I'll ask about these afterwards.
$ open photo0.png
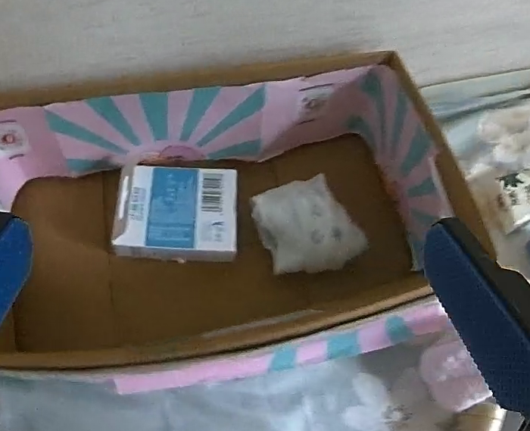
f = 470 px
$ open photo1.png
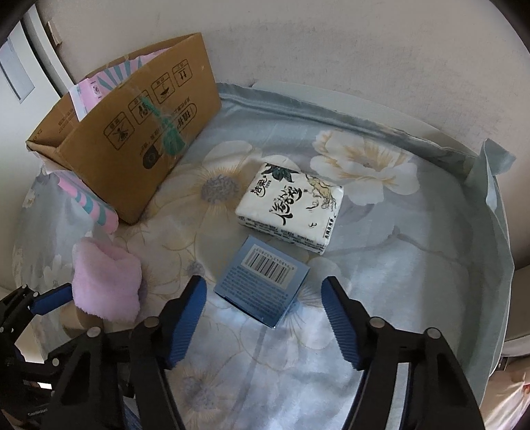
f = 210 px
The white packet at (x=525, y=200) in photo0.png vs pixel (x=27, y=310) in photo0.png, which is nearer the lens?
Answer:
Pixel (x=27, y=310) in photo0.png.
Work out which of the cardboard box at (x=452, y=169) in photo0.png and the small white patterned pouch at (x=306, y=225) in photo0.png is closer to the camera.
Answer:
The cardboard box.
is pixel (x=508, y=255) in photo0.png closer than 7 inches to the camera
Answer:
No.
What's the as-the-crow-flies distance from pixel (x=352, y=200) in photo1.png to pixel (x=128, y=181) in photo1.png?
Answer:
Roughly 7.5 inches.
